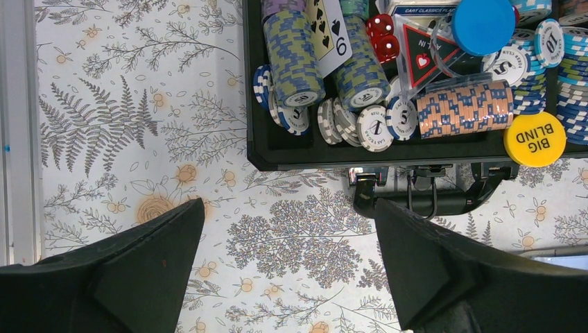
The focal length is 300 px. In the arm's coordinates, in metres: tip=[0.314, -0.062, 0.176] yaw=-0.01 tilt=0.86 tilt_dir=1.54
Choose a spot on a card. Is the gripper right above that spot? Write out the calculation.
Card: at (333, 51)
Spot straight below the gripper: (288, 185)
Offset right in the picture ~ 0.035 m
Offset up in the picture ~ 0.110 m
Picture right, in the arm's axes = (cos(yaw), sin(yaw)) = (cos(-0.01), sin(-0.01)) = (1.000, -0.010)
Picture up, in the arm's axes = (-sin(yaw), cos(yaw)) = (0.010, 1.000)
Move = offset right * picture right + offset up * picture up = 0.035 * (1.000, -0.010) + 0.110 * (0.010, 1.000) = (0.036, 0.110) m
New position = tip + move = (0.314, -0.062) + (0.036, 0.110) = (0.350, 0.048) m
Distance to move = sqrt(0.036**2 + 0.110**2) = 0.116 m
Lined up (within 0.02 m)? 0.116 >= 0.02, so no
